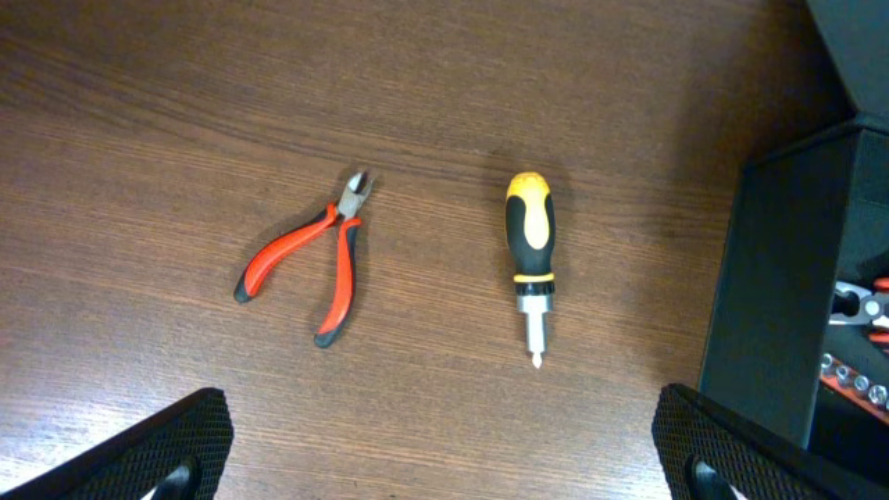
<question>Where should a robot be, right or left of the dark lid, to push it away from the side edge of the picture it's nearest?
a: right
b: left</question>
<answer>a: right</answer>
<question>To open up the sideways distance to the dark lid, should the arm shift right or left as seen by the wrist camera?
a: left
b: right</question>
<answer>a: left</answer>
